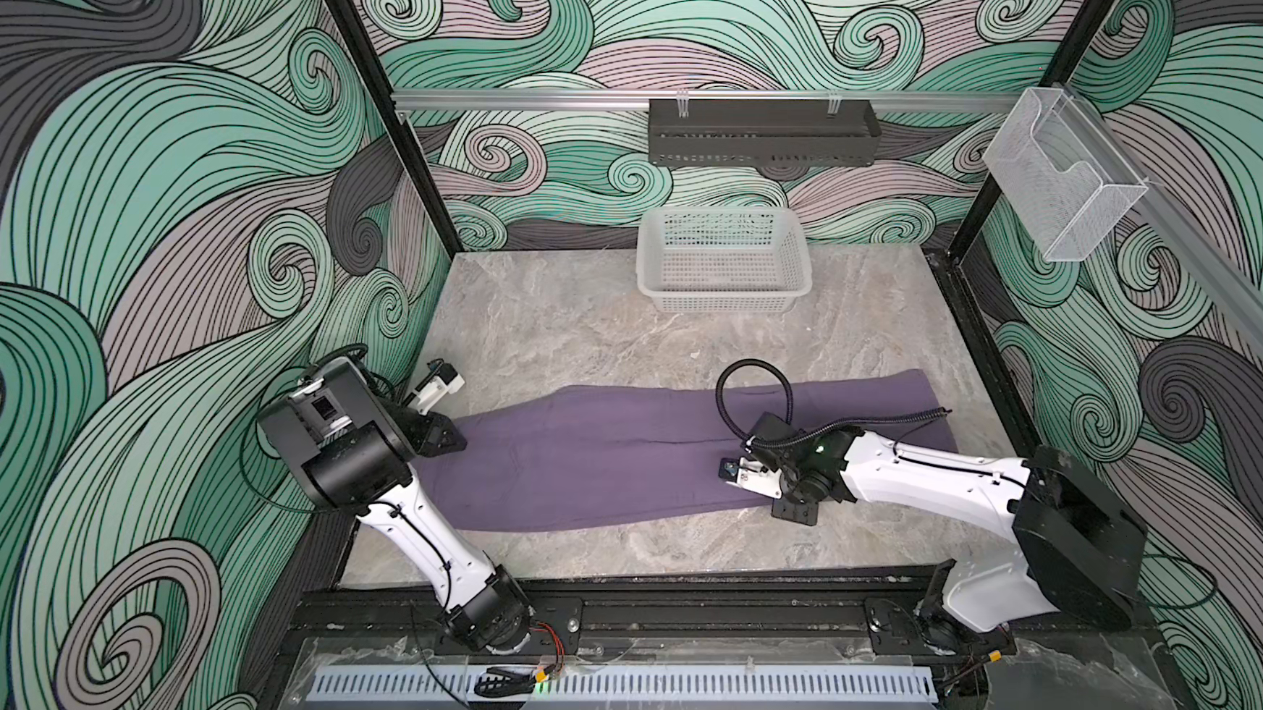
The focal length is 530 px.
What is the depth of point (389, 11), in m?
0.869
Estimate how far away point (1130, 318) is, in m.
0.802
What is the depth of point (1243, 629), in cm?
64.4
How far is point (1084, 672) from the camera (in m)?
0.713
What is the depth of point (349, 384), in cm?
54.7
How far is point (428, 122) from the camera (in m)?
1.021
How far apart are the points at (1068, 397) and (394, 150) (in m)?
1.334
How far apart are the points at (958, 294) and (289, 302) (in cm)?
128.3
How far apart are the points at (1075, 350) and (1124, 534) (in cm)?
56.4
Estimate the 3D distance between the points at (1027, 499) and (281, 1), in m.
1.085
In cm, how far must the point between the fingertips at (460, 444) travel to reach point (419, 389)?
13.6
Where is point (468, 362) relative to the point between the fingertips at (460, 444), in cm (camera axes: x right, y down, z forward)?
-3.7, -12.7, 12.4
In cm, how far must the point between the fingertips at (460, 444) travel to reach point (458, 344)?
23.8
